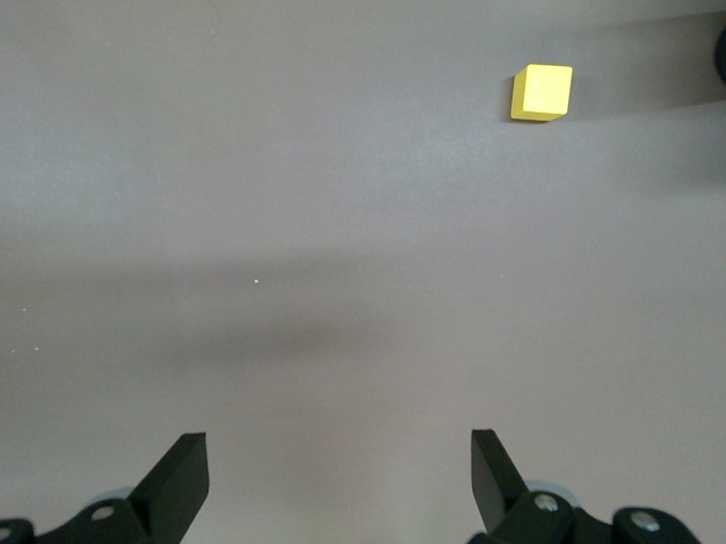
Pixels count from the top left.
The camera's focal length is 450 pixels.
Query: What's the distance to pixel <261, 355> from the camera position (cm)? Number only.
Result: 58.7
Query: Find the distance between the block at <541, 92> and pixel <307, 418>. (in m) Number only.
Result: 0.489
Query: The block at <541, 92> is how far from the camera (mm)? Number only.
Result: 486
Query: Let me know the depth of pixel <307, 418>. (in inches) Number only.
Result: 23.6
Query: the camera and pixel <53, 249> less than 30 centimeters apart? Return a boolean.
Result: false
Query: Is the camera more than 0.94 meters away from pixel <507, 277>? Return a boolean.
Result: false
